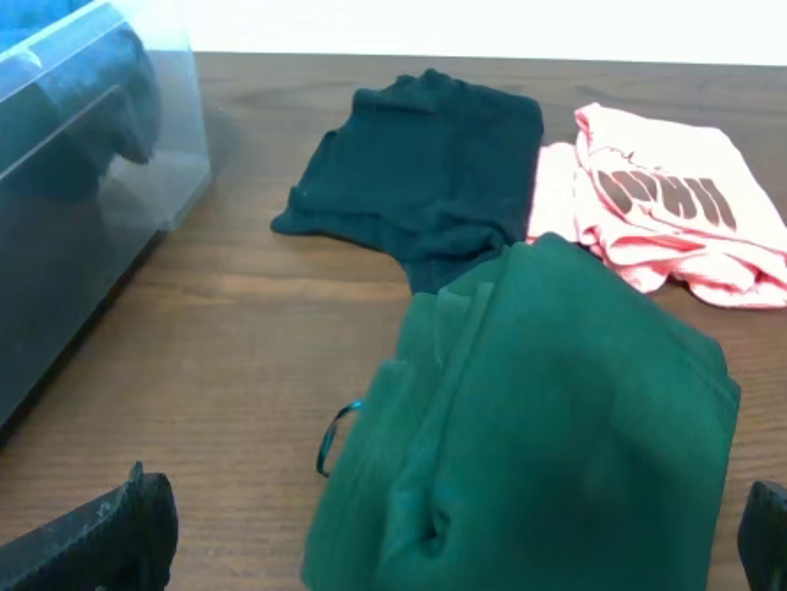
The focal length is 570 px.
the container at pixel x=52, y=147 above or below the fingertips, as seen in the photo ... above
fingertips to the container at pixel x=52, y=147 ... left: 174 mm, up: 36 mm and forward: 177 mm
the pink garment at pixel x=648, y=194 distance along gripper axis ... 250 mm
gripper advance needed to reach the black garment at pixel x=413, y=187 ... 293 mm
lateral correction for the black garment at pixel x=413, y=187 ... left
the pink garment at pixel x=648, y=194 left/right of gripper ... right
